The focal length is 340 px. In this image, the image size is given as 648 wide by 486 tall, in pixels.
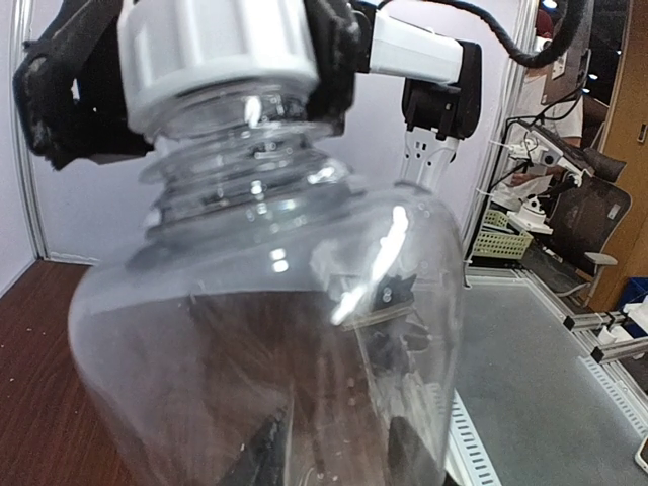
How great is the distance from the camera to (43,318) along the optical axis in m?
0.44

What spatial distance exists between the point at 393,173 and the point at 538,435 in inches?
21.69

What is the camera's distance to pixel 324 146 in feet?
2.08

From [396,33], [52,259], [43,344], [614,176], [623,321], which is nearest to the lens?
[396,33]

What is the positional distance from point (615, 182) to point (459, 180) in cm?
159.6

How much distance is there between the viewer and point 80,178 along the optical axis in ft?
1.86

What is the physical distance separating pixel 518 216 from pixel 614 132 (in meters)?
1.79

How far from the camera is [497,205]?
47.22 inches

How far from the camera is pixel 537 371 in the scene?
51.7 cm

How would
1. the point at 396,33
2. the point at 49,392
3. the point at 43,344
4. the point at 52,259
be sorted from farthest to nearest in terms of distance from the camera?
the point at 52,259
the point at 43,344
the point at 49,392
the point at 396,33

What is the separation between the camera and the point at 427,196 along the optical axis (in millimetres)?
436

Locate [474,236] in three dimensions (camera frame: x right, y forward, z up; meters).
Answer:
(0.327, 0.741, 0.040)

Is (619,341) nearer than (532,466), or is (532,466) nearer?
(532,466)

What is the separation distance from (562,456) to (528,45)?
29.58 inches

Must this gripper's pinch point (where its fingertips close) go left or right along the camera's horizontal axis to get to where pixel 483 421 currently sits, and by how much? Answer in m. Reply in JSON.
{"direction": "right", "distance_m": 0.215}

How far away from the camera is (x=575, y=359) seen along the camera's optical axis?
54.8 cm

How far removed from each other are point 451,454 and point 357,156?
541mm

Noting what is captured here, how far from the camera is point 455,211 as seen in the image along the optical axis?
2.376ft

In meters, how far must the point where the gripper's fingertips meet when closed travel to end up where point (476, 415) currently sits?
0.43

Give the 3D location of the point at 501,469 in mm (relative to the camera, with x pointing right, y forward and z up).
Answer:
(219, 344, -279)

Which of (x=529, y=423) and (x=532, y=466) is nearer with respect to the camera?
(x=532, y=466)

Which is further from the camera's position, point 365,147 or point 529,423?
point 365,147

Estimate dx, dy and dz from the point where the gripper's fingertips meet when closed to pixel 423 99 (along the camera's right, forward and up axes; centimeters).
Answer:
(11.4, 29.9, 24.8)

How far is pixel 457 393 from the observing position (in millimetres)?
462

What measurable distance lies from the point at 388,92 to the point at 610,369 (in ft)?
2.40

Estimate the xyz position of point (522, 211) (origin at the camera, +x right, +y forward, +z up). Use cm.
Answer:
(75.7, 120.8, 16.9)

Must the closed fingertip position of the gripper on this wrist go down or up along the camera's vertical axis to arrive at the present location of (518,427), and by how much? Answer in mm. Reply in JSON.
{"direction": "down", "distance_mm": 203}
